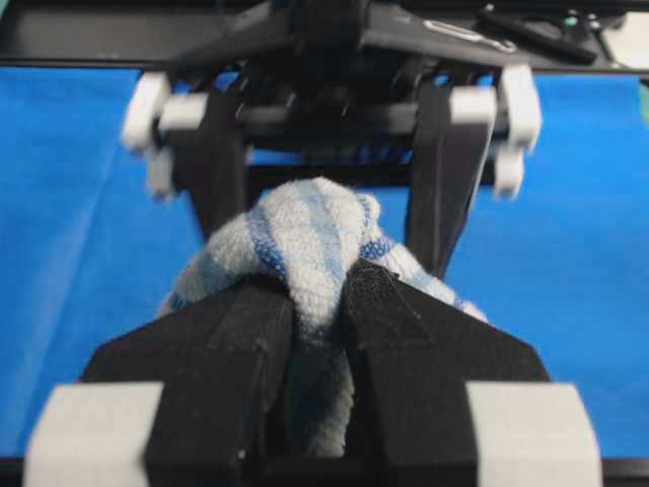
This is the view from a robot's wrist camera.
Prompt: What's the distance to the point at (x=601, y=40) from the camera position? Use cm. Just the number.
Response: 79.2

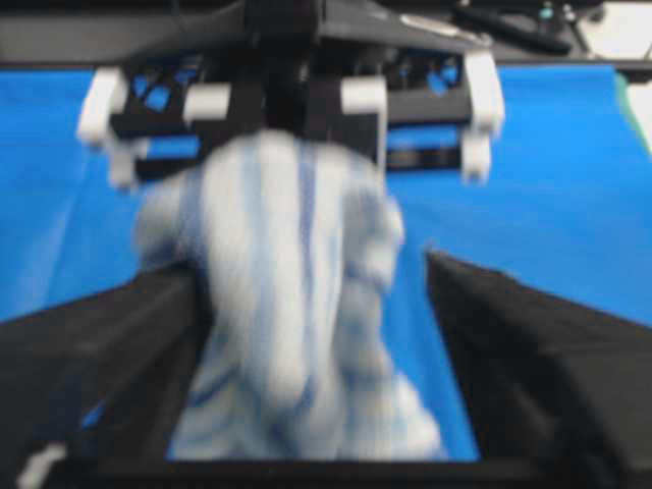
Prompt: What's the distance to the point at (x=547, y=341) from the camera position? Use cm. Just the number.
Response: 9.7

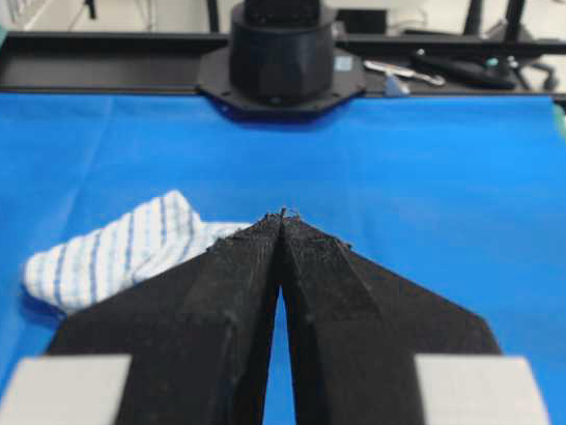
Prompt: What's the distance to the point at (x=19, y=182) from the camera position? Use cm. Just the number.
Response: 65.7

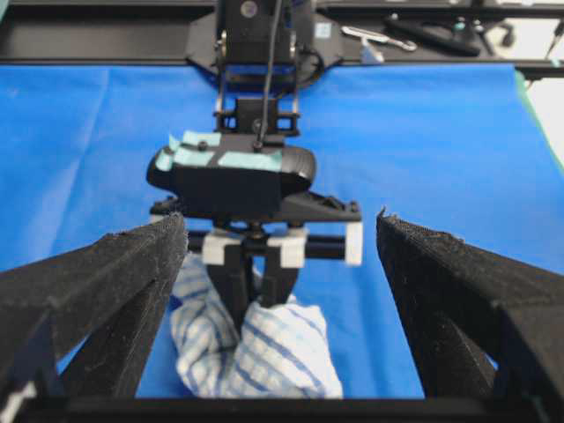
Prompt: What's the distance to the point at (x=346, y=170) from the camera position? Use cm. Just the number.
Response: 59.9

